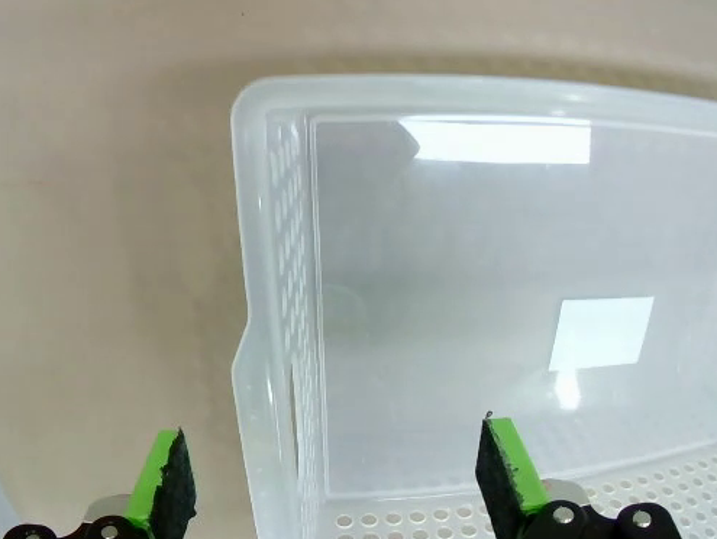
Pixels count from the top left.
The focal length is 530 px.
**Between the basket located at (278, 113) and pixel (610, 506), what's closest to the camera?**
basket located at (278, 113)

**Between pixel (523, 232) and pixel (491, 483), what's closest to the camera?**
pixel (491, 483)

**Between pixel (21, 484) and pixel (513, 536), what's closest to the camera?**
pixel (513, 536)

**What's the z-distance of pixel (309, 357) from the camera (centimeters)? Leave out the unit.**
20.8

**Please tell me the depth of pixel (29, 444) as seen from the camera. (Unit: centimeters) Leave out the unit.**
22.8

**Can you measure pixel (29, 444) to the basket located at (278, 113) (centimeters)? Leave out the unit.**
23.1

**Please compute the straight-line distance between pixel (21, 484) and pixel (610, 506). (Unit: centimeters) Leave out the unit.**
32.8

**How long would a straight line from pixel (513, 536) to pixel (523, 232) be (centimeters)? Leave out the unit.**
12.7

